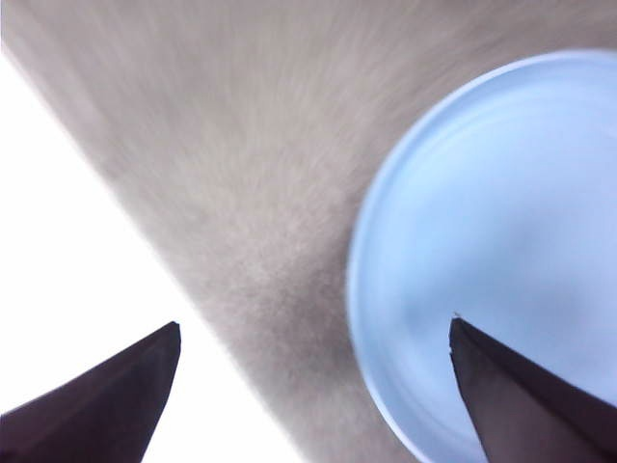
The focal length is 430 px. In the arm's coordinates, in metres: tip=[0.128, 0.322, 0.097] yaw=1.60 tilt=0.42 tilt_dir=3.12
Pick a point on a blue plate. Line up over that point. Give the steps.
Blue plate: at (487, 224)
Where the gripper would land: (313, 303)
Error right in the image ≈ 0.075 m
Error up in the image ≈ 0.037 m
Image right, in the arm's axes = (cos(yaw), sin(yaw)) = (cos(1.60), sin(1.60)) = (-0.029, 1.000)
Image up, in the arm's axes = (-sin(yaw), cos(yaw)) = (-1.000, -0.029)
Move = error right × image right + error up × image up = 0.075 × (-0.029, 1.000) + 0.037 × (-1.000, -0.029) = (-0.039, 0.074) m
Target = tip + move = (0.128, 0.322) + (-0.039, 0.074) = (0.089, 0.396) m
Distance to move = √((-0.039)² + 0.074²) = 0.084 m
Lined up to begin with (within 0.02 m)? 0.084 ≥ 0.02, so no
